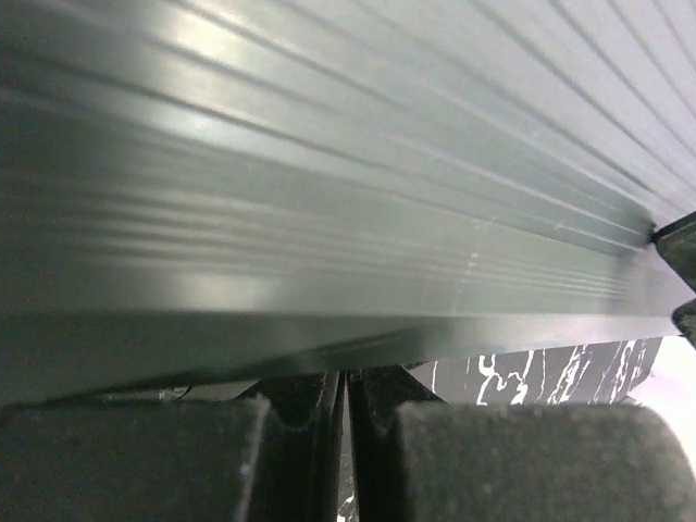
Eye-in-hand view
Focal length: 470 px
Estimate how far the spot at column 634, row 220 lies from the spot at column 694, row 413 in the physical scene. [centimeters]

61 centimeters

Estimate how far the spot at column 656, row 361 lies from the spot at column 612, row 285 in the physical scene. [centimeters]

60 centimeters

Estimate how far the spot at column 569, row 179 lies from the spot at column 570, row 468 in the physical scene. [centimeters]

4 centimeters

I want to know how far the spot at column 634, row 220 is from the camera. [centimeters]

8 centimeters

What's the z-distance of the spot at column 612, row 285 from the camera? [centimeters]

8 centimeters

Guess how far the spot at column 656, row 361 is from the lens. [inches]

22 inches

